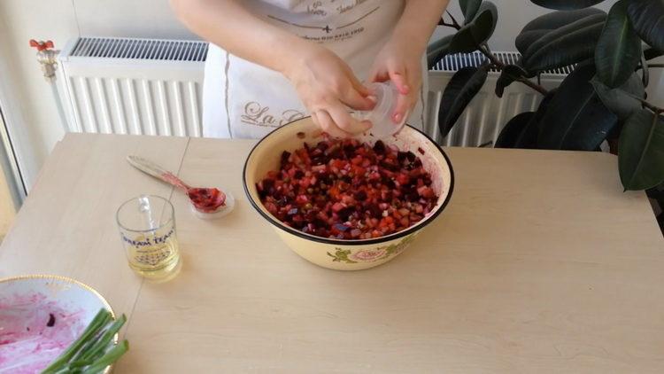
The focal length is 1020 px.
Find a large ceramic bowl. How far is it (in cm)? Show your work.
Location: (340, 246)
Edges: (244, 186), (444, 206)
Size in the image = sqrt((444 - 244)^2 + (206 - 186)^2) = 201 px
Actual size: about 26.9 cm
Depth = focal length * actual size / size in the image = 1020 * 26.9 / 201 = 136.5 cm
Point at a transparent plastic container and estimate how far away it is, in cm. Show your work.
Location: (382, 111)
Edges: (382, 82), (382, 138)
Size in the image = 138 - 82 = 56 px
Actual size: about 7.6 cm
Depth = focal length * actual size / size in the image = 1020 * 7.6 / 56 = 138.4 cm
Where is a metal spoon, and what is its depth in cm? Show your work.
Location: (193, 193)
Edges: (127, 156), (222, 206)
Size in the image = sqrt((222 - 127)^2 + (206 - 156)^2) = 107 px
Actual size: about 15.6 cm
Depth = focal length * actual size / size in the image = 1020 * 15.6 / 107 = 148.7 cm
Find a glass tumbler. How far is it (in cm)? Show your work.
Location: (150, 237)
Edges: (138, 197), (163, 281)
Size in the image = sqrt((163 - 138)^2 + (281 - 197)^2) = 88 px
Actual size: about 11.7 cm
Depth = focal length * actual size / size in the image = 1020 * 11.7 / 88 = 135.6 cm
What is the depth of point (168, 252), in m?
1.368
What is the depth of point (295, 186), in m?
1.424
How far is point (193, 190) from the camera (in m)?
1.496
